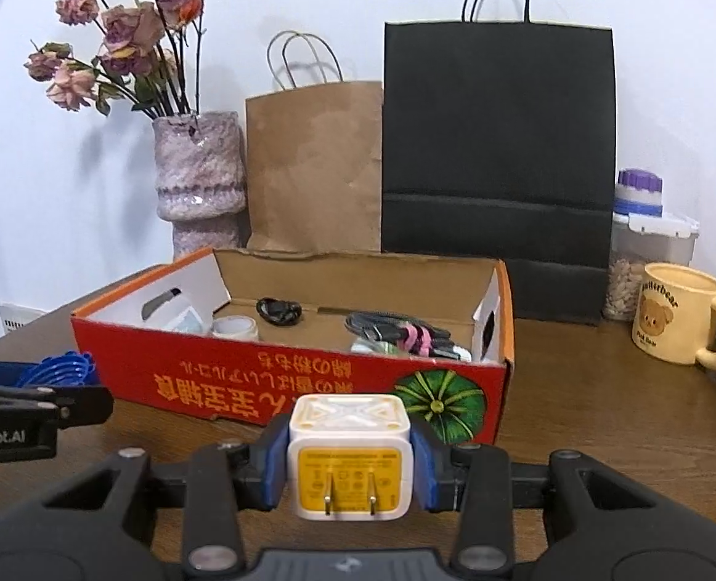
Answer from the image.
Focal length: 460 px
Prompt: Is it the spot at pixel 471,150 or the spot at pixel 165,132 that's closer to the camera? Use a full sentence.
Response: Comparing the spot at pixel 471,150 with the spot at pixel 165,132, the nearer to the camera is the spot at pixel 471,150.

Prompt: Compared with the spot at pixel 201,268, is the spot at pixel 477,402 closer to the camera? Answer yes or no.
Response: Yes

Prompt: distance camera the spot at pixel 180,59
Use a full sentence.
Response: The camera's distance to the spot at pixel 180,59 comes out to 50.4 cm.

